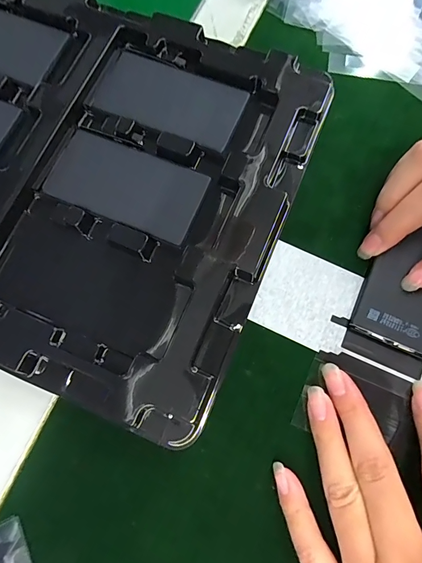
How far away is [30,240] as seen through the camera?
18.9 cm

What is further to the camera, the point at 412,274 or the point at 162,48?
the point at 162,48

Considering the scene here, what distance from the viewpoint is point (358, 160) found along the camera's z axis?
0.226 meters

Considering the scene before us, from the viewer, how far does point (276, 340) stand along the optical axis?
198mm

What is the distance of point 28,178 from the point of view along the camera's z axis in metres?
0.197

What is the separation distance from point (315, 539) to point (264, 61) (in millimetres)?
250

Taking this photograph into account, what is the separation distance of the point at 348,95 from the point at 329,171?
2.36 inches

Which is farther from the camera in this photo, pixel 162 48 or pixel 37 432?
pixel 162 48

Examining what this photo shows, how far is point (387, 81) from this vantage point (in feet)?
0.791

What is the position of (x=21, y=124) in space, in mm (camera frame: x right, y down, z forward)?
(-109, -90, 205)

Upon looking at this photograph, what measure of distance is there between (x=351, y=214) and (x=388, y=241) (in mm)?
31

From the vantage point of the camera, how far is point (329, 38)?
246mm

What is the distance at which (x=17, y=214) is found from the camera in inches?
7.61

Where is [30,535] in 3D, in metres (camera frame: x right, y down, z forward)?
(-0.088, 0.124, 0.174)

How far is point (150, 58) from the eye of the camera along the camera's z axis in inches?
8.45

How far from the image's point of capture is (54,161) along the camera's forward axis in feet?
0.653

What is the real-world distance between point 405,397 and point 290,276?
0.288 feet

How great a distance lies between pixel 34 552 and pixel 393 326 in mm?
213

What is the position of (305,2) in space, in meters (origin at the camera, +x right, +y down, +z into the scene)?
(0.067, -0.196, 0.252)

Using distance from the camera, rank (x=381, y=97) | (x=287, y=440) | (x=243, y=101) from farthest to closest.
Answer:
(x=381, y=97), (x=243, y=101), (x=287, y=440)

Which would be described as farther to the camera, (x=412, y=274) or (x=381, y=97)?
(x=381, y=97)

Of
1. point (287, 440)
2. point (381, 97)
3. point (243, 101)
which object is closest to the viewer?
point (287, 440)

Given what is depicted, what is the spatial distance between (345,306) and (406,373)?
1.86 inches
